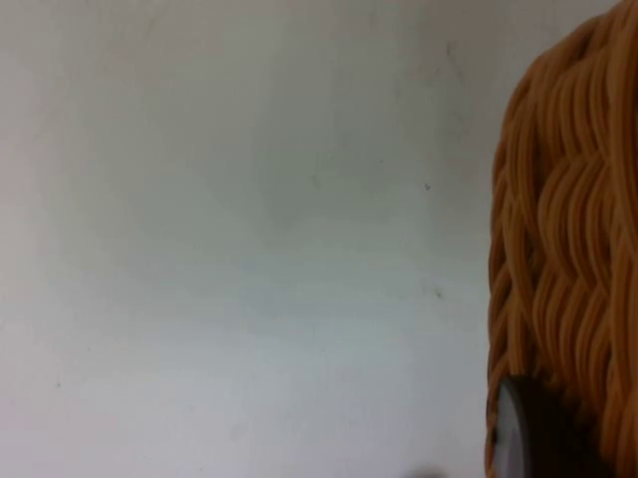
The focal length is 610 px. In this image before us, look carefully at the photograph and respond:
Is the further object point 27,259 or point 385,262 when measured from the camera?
point 385,262

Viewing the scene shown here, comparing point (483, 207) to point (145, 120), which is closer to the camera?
point (145, 120)

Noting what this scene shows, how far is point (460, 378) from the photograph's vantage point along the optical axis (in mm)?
349

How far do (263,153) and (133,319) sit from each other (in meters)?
0.094

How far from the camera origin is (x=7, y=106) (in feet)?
0.775

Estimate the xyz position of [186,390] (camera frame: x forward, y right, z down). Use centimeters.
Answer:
(27.9, -6.2, 6.4)

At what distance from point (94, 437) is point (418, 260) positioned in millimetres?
178

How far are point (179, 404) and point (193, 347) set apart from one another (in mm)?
27

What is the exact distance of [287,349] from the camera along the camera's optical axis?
300 millimetres

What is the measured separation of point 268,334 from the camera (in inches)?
11.58

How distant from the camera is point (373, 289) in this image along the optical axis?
1.040 feet

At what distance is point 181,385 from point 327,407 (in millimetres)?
77

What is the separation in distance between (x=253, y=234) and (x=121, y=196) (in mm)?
61

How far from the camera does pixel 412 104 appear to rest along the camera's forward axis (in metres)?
0.316

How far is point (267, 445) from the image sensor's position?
0.300 m

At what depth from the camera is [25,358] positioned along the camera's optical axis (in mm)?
249

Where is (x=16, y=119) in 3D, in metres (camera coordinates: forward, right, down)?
(0.238, -0.118, -0.051)

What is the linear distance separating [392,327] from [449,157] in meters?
0.096

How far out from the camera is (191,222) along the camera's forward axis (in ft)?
0.892

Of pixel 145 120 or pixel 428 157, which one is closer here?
pixel 145 120

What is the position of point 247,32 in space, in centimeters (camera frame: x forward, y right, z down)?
(27.4, -3.3, -9.7)
